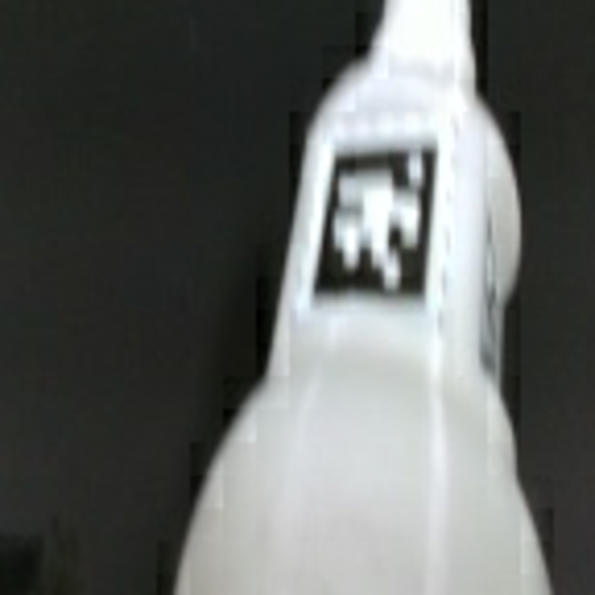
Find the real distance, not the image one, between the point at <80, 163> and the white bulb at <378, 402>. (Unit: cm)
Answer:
10.2 centimeters
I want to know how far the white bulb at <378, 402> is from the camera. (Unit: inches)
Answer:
3.6 inches
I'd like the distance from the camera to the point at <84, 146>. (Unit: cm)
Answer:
16.5 centimeters
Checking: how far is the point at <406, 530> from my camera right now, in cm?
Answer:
8.2 centimeters
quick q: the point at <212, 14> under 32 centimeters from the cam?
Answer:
Yes
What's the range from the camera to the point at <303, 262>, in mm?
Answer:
117 millimeters
